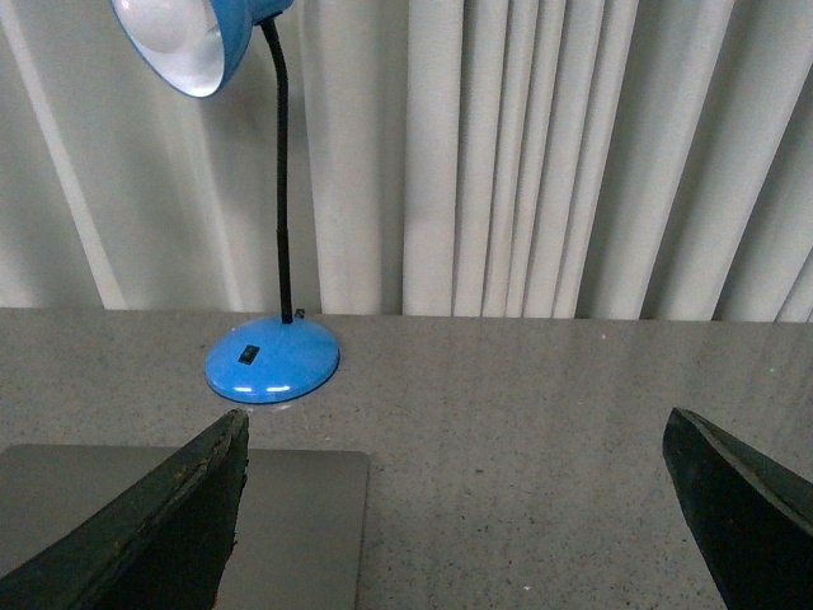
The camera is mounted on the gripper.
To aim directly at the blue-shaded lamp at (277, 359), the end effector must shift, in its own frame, down.
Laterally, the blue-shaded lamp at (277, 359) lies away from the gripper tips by 14.0 cm left.
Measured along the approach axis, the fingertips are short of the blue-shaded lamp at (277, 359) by 34.1 cm.
